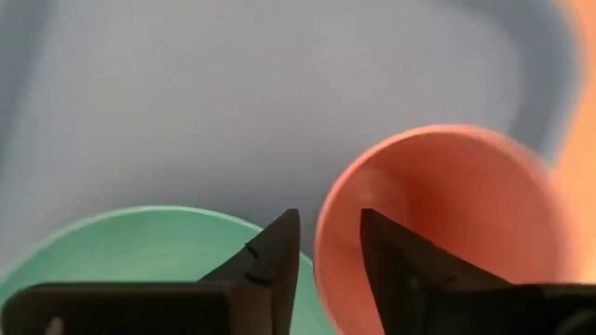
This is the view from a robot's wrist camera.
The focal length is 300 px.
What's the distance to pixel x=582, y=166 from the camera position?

0.190 m

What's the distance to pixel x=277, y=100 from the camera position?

0.187 m

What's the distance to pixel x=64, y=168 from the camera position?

0.179 m

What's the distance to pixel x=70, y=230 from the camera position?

0.177 m

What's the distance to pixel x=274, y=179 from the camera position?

0.182 m

